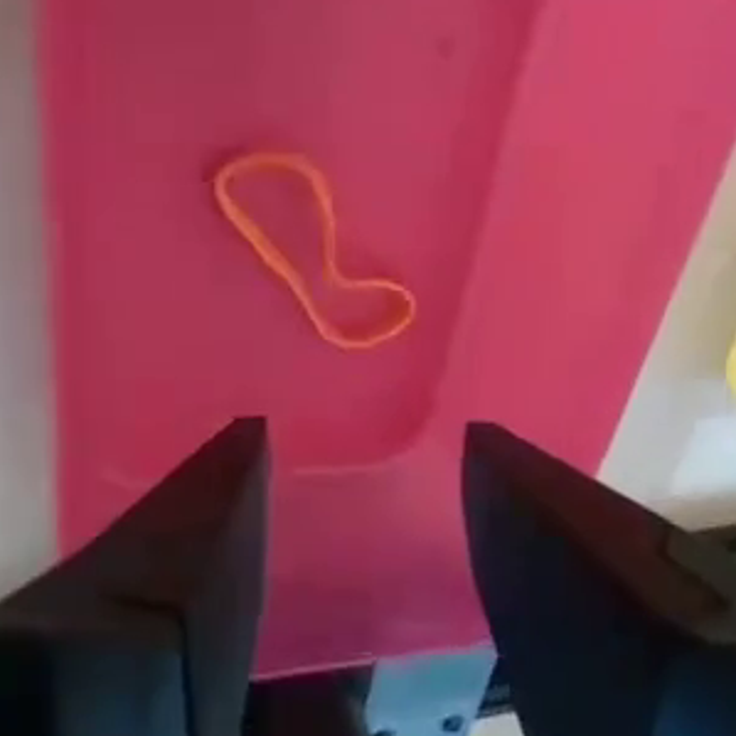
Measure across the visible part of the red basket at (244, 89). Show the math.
True size ≈ 14.6 cm
Opposite edges: (52, 272), (680, 272)
Size in pixels = 680 - 52 = 628 px
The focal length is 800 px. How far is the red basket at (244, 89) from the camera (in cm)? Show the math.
Distance = focal length × true size / size in pixels = 800 × 14.6 / 628 = 18.6 cm
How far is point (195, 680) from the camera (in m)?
0.063
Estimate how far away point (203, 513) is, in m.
0.076
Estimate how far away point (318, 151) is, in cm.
20.1
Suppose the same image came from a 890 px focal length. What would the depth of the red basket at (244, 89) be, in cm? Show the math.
Distance = focal length × true size / size in pixels = 890 × 14.6 / 628 = 20.7 cm
